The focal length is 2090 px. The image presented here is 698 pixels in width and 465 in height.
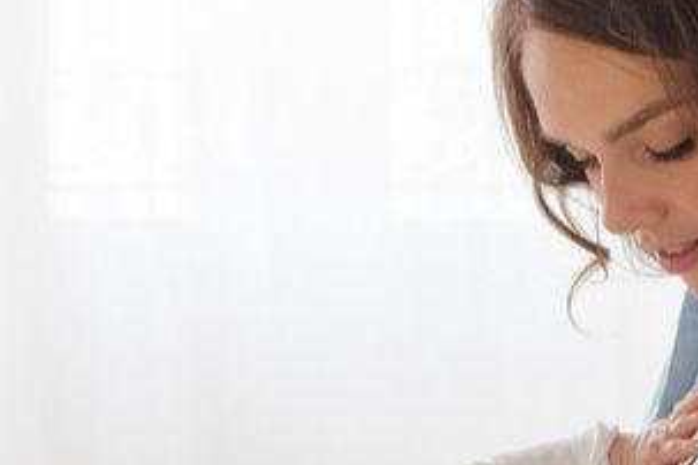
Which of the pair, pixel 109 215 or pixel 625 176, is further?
pixel 109 215

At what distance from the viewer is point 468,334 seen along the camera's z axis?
3.07m

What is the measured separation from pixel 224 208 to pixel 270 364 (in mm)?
242

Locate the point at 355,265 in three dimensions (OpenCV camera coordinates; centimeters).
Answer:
(1, 5, 310)

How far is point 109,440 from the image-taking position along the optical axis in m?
3.19

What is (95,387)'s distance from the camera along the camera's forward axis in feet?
10.4

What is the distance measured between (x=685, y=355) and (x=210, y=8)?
60.5 inches

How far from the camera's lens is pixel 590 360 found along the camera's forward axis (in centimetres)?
304

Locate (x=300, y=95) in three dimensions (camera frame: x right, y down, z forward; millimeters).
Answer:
(-70, -200, 3093)

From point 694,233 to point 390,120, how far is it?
64.9 inches

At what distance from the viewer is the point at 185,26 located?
3.13 metres

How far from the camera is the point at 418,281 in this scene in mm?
3081

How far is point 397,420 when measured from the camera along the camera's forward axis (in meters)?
3.11

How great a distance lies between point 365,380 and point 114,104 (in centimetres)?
56

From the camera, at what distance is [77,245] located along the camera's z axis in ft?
10.4

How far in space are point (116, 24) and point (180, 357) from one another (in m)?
0.50

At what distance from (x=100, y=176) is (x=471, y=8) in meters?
0.61

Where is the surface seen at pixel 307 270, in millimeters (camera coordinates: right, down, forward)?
(-61, 56, 3112)

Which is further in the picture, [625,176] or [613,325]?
[613,325]

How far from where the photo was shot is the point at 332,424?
3126 millimetres
